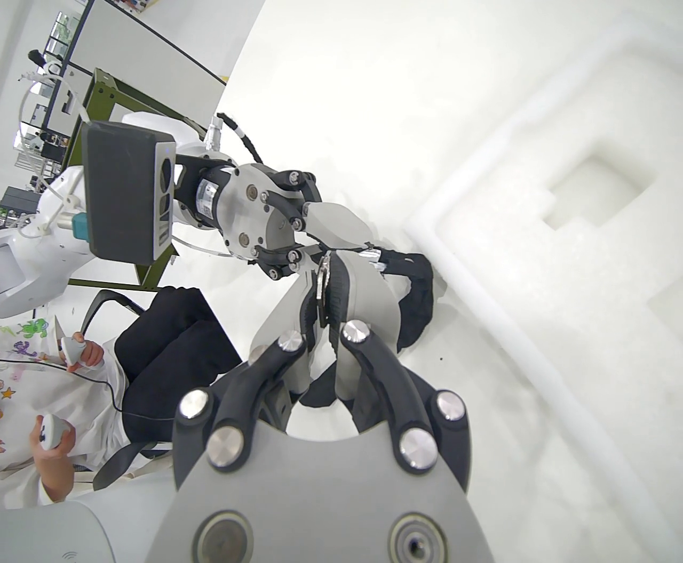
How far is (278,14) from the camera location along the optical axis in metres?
0.41

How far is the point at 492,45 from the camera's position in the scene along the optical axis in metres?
0.21

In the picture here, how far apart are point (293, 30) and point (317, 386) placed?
0.53m

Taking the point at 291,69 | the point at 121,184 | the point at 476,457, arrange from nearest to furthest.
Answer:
1. the point at 121,184
2. the point at 476,457
3. the point at 291,69

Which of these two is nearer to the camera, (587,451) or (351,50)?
(587,451)

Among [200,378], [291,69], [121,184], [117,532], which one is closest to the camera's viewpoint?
[121,184]

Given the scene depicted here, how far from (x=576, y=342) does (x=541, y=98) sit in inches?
6.25

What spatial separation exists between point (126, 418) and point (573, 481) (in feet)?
2.92

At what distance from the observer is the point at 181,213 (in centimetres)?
22.8

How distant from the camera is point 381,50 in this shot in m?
0.28

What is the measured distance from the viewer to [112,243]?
5.12 inches

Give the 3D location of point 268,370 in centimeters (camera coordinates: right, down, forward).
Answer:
(-1.9, 2.8, 7.7)

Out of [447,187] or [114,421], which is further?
[114,421]

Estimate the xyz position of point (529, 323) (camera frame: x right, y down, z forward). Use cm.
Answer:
(12.8, 3.0, 15.6)

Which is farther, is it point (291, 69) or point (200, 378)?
point (200, 378)

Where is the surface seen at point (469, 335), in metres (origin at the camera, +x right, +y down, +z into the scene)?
(0.116, 0.049, 0.208)

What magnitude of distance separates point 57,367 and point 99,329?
7.637ft

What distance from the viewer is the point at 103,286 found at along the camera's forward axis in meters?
0.85

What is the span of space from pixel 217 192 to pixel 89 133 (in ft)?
0.34

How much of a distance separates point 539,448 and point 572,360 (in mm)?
81

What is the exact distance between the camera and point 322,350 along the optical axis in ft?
0.98

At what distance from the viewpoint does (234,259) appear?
0.42m

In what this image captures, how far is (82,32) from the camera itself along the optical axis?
43.12 inches
